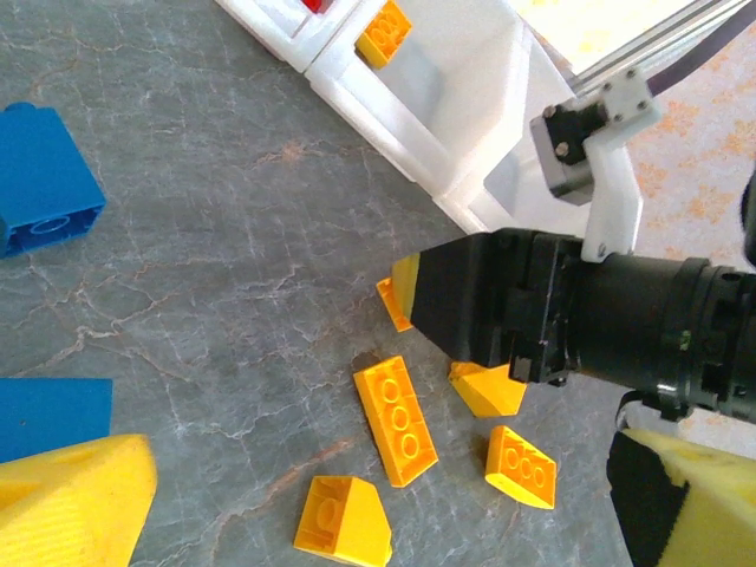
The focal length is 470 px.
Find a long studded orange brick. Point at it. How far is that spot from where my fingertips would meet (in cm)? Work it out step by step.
Where the fingertips would meet: pixel (378, 456), depth: about 9.4 cm
Long studded orange brick: pixel (396, 418), depth: about 25.9 cm
Ahead = object depth - fingertip depth = 25.9 - 9.4 = 16.5 cm
Right of the fingertips: about 1.2 cm
Down from the fingertips: about 4.0 cm
Total distance = sqrt(ahead^2 + right^2 + down^2) = sqrt(16.5^2 + 1.2^2 + 4.0^2) = 17.0 cm
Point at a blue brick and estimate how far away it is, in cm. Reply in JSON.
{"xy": [41, 177], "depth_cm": 15.5}
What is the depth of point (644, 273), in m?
0.18
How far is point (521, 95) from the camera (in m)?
0.33
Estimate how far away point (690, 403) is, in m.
0.17
